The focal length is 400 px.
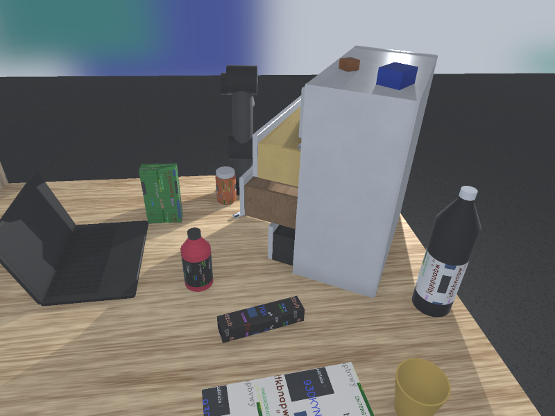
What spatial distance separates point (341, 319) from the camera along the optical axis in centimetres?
90.1

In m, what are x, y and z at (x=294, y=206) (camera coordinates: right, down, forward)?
(0.039, -0.002, 0.936)

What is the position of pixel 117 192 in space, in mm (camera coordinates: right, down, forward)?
(-524, -51, 1322)

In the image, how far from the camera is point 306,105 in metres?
0.780

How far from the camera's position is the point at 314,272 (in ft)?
3.253

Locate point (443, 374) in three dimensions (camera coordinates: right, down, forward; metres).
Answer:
(0.287, 0.287, 0.697)

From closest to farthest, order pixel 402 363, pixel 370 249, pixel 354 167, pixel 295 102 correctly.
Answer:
pixel 402 363
pixel 354 167
pixel 370 249
pixel 295 102

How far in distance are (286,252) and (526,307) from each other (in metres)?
1.572

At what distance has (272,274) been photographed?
3.342 ft

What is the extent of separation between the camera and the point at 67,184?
4.439 feet

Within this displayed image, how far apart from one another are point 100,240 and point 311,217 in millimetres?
587

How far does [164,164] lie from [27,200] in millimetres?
338

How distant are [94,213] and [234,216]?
0.423 metres

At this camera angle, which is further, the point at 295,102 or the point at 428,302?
the point at 295,102

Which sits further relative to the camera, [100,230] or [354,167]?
[100,230]

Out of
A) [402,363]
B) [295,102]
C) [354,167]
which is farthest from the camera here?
[295,102]

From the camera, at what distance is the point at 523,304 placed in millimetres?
1988

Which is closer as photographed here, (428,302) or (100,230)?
(428,302)

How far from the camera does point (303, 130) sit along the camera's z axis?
810 mm

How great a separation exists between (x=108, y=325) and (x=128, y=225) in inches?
13.91

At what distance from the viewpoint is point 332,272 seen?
0.969 m

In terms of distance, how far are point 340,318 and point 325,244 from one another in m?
0.169

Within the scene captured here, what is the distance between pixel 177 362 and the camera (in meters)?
0.797
